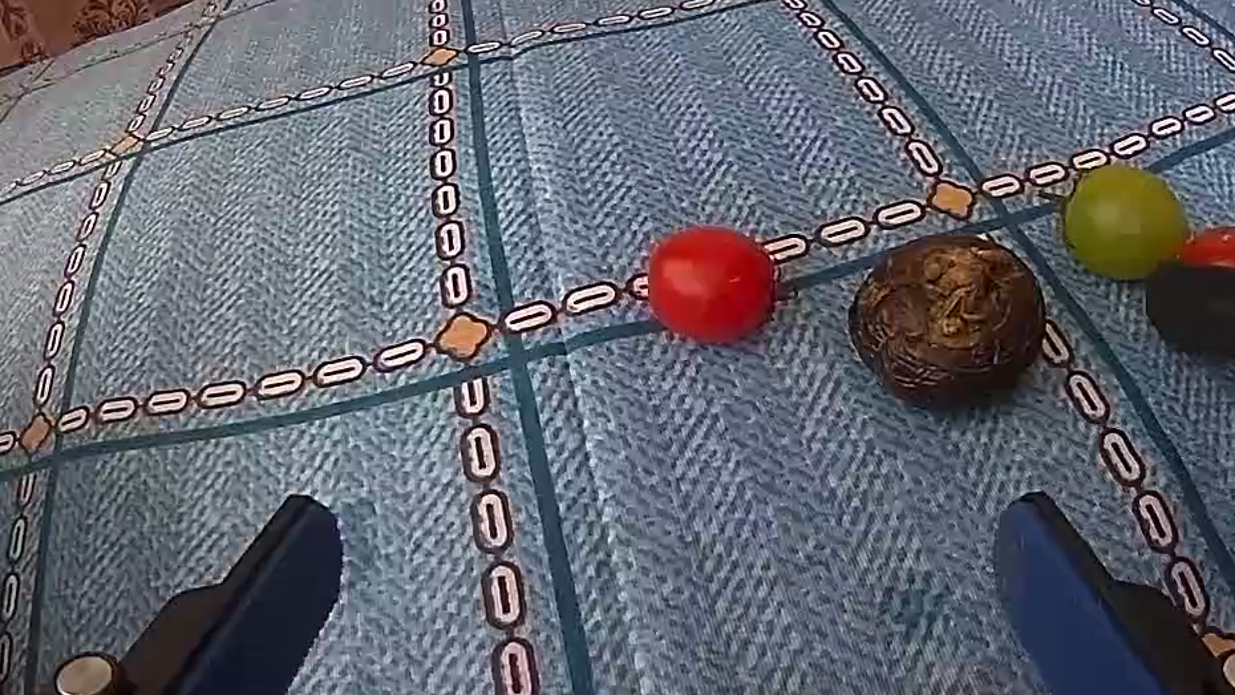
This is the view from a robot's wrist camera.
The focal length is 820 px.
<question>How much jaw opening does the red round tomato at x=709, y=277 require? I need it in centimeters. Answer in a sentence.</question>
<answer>The real width of the red round tomato at x=709, y=277 is roughly 2.7 cm.</answer>
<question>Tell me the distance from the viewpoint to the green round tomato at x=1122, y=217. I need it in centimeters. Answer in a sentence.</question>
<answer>The depth of the green round tomato at x=1122, y=217 is 16.8 cm.</answer>
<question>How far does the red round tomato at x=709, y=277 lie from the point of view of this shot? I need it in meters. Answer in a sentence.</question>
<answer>The estimated depth of the red round tomato at x=709, y=277 from the camera is 0.170 m.</answer>
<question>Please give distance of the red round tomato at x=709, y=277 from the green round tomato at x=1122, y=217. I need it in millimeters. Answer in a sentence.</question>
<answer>Going straight from the red round tomato at x=709, y=277 to the green round tomato at x=1122, y=217 covers 98 mm.</answer>
